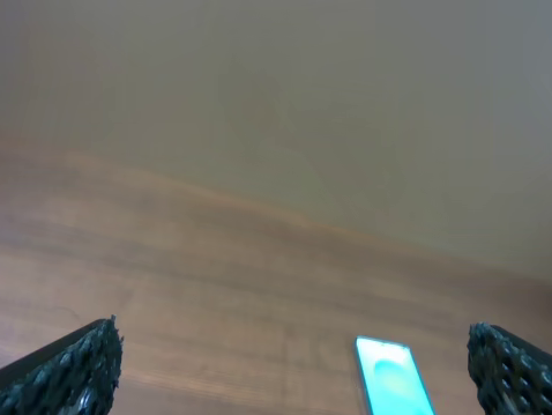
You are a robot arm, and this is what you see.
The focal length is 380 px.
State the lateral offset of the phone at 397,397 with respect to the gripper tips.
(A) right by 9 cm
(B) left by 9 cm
A
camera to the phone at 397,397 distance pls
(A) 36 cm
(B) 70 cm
A
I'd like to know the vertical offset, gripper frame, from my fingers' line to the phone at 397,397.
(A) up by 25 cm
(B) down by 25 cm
B
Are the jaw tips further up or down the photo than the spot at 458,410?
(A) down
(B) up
B
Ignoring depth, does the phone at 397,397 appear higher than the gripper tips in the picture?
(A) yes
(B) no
B
